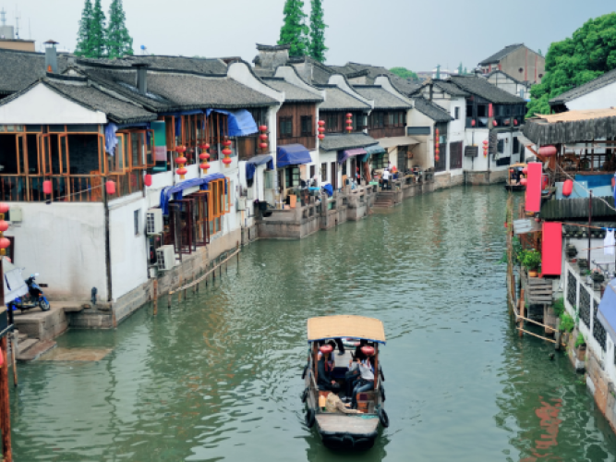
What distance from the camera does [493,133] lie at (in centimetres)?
7345

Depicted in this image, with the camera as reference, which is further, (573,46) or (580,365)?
(573,46)

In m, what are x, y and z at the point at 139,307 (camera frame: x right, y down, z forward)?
(-6.22, 2.82, 29.42)

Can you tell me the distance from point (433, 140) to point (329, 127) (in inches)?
567

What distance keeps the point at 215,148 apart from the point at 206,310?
448 inches

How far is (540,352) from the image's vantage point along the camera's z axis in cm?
2464

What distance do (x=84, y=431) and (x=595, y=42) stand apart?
4627 cm

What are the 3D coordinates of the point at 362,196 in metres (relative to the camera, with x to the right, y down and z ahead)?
(3.76, -2.39, 54.88)

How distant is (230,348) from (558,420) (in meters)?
10.5

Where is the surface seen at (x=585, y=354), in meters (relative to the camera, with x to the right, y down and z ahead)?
(7.59, 3.36, 21.69)

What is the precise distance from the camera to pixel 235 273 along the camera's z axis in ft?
119

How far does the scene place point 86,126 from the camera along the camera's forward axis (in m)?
26.3

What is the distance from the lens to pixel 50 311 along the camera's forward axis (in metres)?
25.6

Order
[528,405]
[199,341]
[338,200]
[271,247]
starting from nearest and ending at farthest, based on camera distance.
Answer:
[528,405] → [199,341] → [271,247] → [338,200]

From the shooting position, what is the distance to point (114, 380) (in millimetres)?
22794

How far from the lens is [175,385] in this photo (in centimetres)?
2242

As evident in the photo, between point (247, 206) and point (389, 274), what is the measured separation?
10783 millimetres

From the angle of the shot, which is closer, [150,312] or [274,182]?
[150,312]

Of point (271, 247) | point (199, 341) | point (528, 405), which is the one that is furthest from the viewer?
point (271, 247)

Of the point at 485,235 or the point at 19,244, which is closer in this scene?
the point at 19,244

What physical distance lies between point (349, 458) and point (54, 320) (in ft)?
39.7

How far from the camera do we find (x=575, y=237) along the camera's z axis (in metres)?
24.8

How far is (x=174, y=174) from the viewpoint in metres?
33.6
